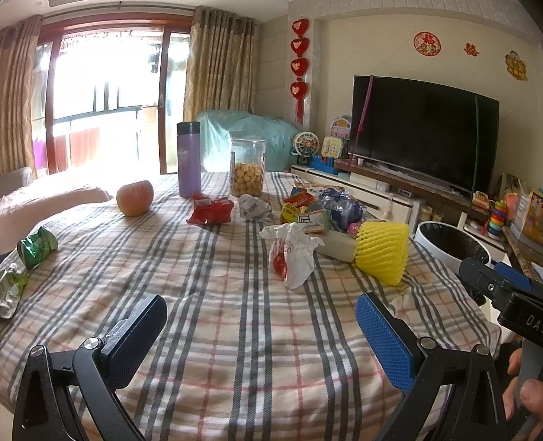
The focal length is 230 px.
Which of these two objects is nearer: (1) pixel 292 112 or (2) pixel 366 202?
(2) pixel 366 202

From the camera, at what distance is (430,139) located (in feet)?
4.18

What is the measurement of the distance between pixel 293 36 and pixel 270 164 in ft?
5.09

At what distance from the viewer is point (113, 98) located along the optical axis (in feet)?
8.78

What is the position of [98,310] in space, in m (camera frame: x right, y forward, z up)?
(-0.202, 0.197, -0.104)

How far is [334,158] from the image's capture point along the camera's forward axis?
188.9 centimetres

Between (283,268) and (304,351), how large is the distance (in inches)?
5.08

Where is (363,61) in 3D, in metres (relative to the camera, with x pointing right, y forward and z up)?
(0.866, 1.627, 1.477)

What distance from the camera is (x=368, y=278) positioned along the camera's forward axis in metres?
0.30

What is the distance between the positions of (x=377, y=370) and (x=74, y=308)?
0.34 metres

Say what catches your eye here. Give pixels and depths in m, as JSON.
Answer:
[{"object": "plaid-clothed table", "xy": [234, 356], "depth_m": 0.184}]

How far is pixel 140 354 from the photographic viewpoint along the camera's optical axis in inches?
2.74

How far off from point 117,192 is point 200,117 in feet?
7.15

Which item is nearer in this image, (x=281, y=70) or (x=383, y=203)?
(x=383, y=203)

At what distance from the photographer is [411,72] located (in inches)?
52.87

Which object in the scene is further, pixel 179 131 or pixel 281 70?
pixel 281 70

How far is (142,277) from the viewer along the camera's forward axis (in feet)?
0.88

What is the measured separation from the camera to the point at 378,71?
1561mm
